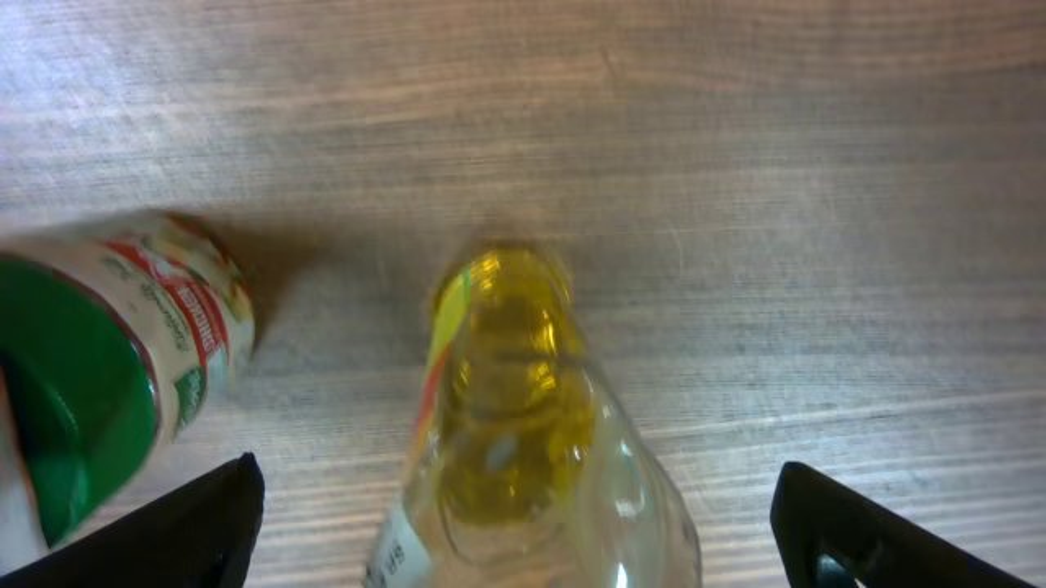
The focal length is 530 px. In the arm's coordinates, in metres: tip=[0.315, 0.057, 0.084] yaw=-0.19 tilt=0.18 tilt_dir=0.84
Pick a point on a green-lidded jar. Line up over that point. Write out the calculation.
Green-lidded jar: pixel (128, 312)
Going straight down, the gripper lands at: (494, 318)
Offset right in the image ~ -0.085 m
Offset up in the image ~ 0.022 m
Image right, in the arm's axes = (cos(yaw), sin(yaw)) = (cos(-0.19), sin(-0.19)) = (0.982, -0.189)
Image up, in the arm's axes = (-sin(yaw), cos(yaw)) = (0.189, 0.982)
Move = offset right * image right + offset up * image up = -0.085 * (0.982, -0.189) + 0.022 * (0.189, 0.982) = (-0.079, 0.038) m
New position = tip + move = (0.315, 0.057) + (-0.079, 0.038) = (0.236, 0.095) m
Length of the move = sqrt((-0.079)**2 + 0.038**2) = 0.088 m
Lined up already (within 0.02 m)? 0.088 >= 0.02, so no
